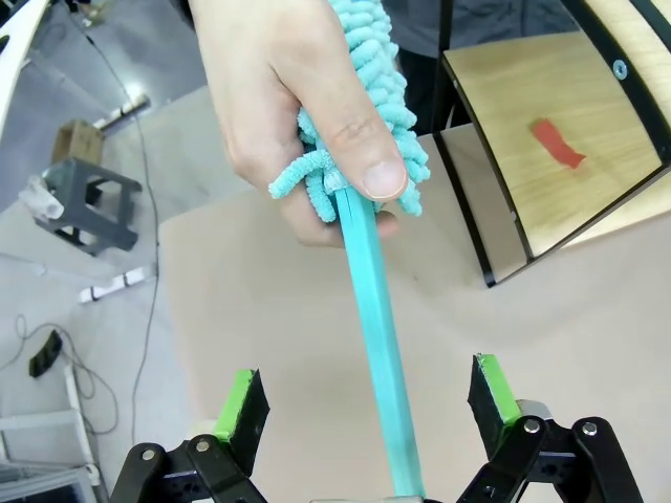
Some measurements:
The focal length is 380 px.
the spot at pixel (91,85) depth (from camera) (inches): 74.9
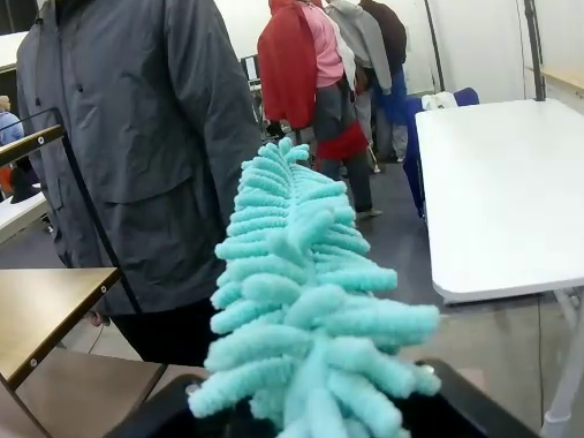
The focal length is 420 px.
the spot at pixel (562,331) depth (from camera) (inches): 52.3
